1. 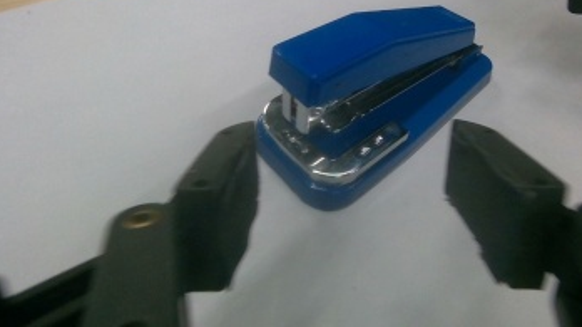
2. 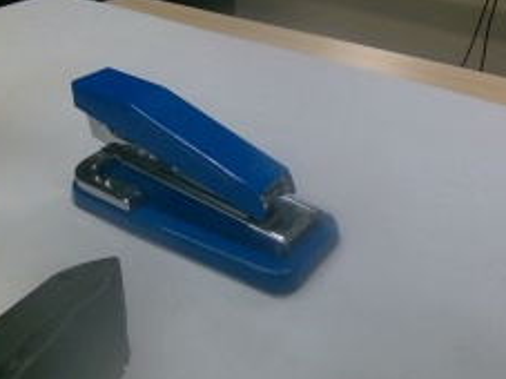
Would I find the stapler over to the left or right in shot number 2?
left

